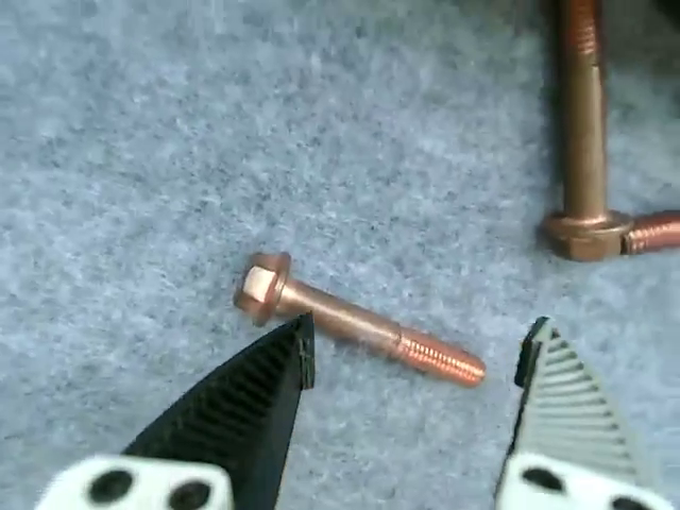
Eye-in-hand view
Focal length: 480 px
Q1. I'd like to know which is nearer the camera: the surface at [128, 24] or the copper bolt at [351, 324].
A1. surface at [128, 24]

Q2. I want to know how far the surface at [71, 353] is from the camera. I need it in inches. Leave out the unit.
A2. 5.3

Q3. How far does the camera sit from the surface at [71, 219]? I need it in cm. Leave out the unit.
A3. 12.1

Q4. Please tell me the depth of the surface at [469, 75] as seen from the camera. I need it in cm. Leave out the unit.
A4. 11.1

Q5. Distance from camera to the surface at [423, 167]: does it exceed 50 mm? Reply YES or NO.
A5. YES

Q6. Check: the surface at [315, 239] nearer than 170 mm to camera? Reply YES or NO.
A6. YES

